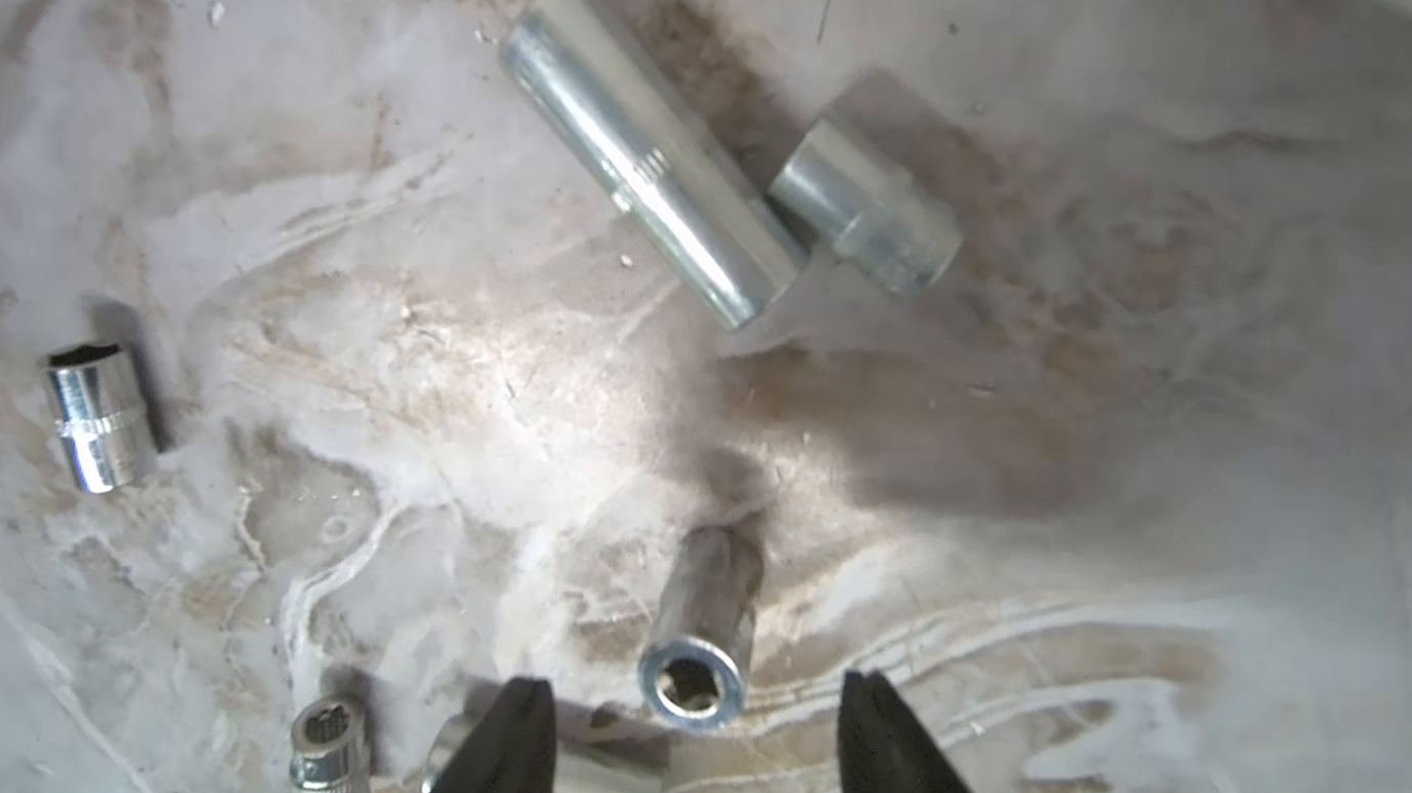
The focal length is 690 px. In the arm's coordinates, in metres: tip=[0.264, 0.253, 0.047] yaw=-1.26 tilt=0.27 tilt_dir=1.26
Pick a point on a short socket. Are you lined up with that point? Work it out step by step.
Short socket: at (327, 734)
Where the gripper would land: (718, 663)
Gap right in the image ≈ -0.089 m
Gap up in the image ≈ -0.049 m
Image right, in the arm's axes = (cos(yaw), sin(yaw)) = (cos(-1.26), sin(-1.26)) = (0.306, -0.952)
Image up, in the arm's axes = (-sin(yaw), cos(yaw)) = (0.952, 0.306)
Move = gap right × image right + gap up × image up = -0.089 × (0.306, -0.952) + (-0.049) × (0.952, 0.306) = (-0.074, 0.070) m
Goal = tip + move = (0.264, 0.253) + (-0.074, 0.070) = (0.190, 0.323) m
Length of the move = √((-0.074)² + 0.070²) = 0.102 m
Lined up (within 0.02 m)? 0.102 ≥ 0.02, so no
